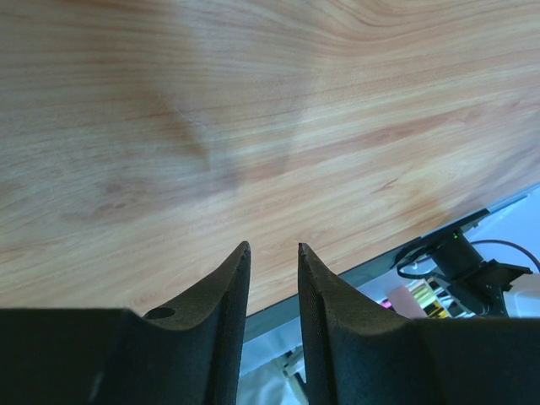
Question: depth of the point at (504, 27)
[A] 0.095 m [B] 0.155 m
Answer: [B]

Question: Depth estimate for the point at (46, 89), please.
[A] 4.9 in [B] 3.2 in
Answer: [B]

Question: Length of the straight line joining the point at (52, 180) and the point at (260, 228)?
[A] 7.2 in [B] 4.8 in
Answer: [B]

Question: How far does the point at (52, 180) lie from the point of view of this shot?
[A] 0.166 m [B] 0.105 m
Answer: [B]

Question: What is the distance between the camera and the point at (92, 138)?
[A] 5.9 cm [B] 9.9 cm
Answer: [B]

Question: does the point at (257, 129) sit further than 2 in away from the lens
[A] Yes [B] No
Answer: [A]

